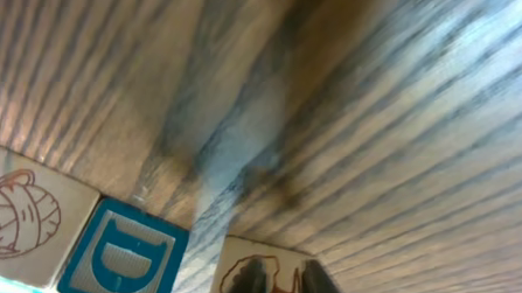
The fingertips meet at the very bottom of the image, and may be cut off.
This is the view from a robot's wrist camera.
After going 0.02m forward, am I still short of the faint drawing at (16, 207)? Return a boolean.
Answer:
False
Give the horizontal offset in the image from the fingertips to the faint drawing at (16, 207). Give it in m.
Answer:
0.069 left
